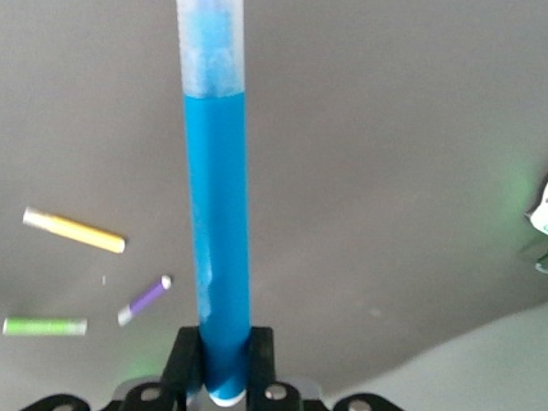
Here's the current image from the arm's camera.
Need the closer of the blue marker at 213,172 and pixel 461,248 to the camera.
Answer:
The blue marker at 213,172 is in front.
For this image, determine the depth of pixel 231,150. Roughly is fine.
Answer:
That's 12 cm.
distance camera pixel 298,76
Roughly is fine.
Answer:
The depth is 51 cm.
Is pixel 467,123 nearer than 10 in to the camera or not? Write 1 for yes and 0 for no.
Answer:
0
